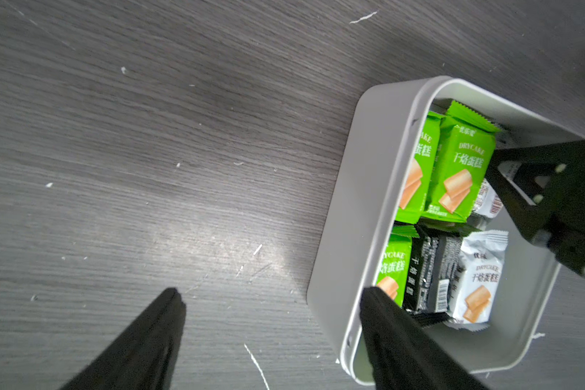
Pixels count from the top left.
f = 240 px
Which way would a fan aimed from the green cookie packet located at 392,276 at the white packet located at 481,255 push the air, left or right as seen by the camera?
right

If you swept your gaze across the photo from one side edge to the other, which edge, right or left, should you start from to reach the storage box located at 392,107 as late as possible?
left

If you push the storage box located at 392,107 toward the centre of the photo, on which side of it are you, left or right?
right

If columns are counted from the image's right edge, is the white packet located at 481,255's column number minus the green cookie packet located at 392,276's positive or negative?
negative

